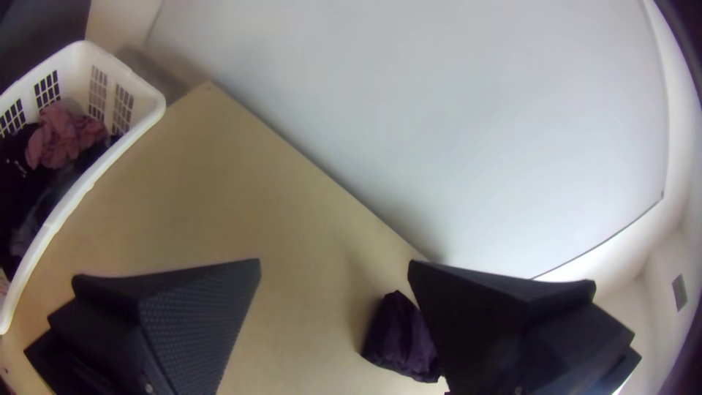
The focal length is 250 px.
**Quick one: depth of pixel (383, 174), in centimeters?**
Approximately 74.9 cm

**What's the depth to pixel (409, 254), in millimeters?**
Approximately 737 mm

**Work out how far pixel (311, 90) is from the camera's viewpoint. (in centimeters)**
Approximately 60.9 cm

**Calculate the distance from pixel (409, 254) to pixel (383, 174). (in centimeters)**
Approximately 25.9 cm

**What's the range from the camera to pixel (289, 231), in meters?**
Approximately 0.487 m

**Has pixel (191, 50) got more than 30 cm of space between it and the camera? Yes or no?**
Yes

